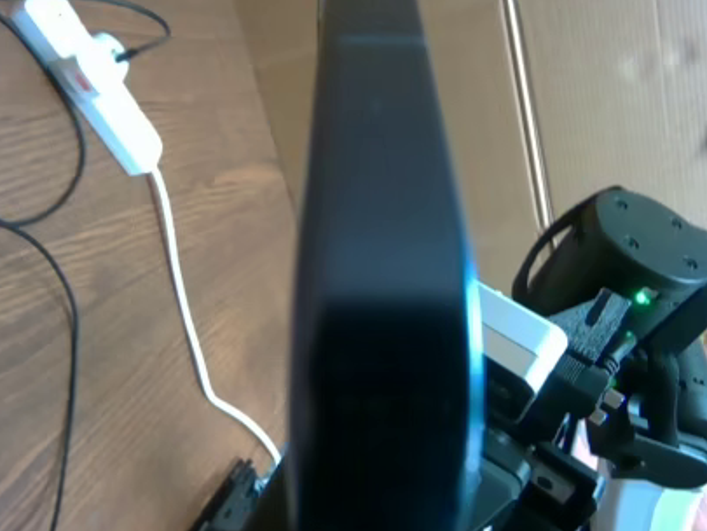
(1) Work out whether pixel x=255, y=39 or the socket at pixel x=91, y=81 is the more distant one.
Solution: It would be pixel x=255, y=39.
(2) I'd like the distance from the camera to the thick white lead at pixel x=178, y=276. Roughly is fine.
Solution: It's 28 inches away.
(3) Determine the additional camera distance of pixel x=266, y=133 over pixel x=119, y=406. Roughly is fine.
Solution: Pixel x=266, y=133 sits 17 inches further back.
(4) Tell me the distance between the camera and pixel x=486, y=462. Roughly is fine.
Solution: About 9 inches from the camera.
